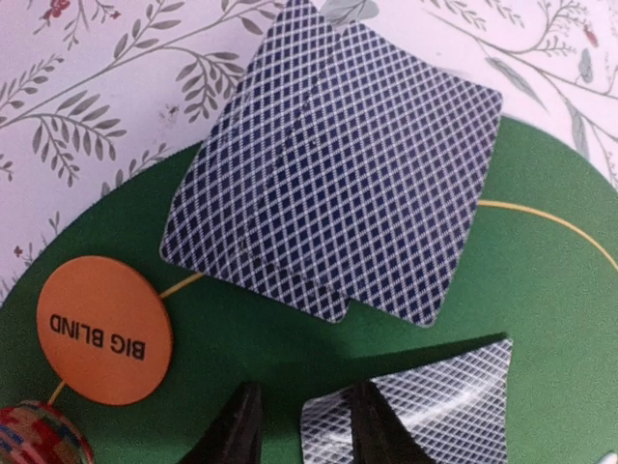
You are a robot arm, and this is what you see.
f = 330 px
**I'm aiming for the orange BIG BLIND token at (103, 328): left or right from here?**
left

